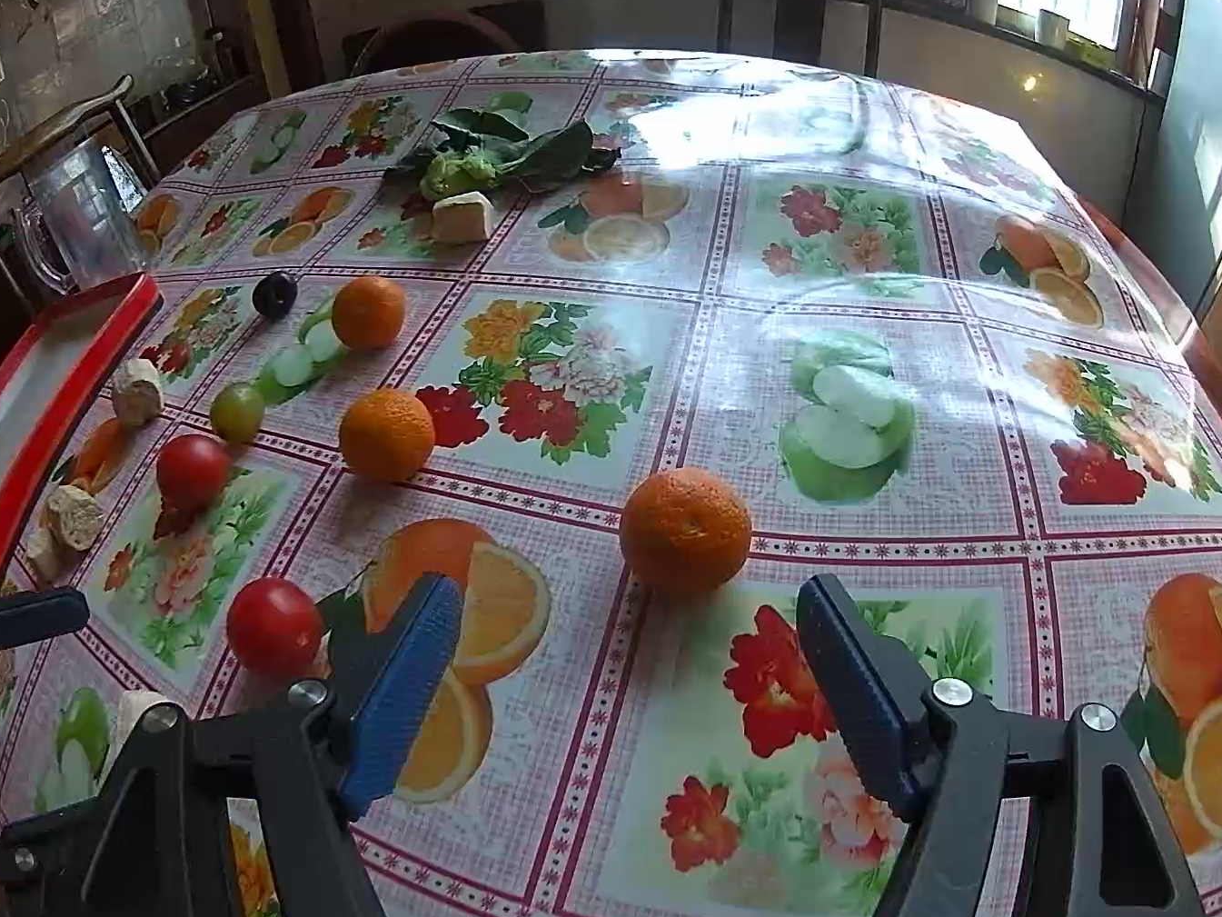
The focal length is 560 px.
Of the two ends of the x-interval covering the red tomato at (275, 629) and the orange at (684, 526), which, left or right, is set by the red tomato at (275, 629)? left
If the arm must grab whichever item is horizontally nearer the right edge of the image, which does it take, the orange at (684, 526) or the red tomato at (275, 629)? the orange
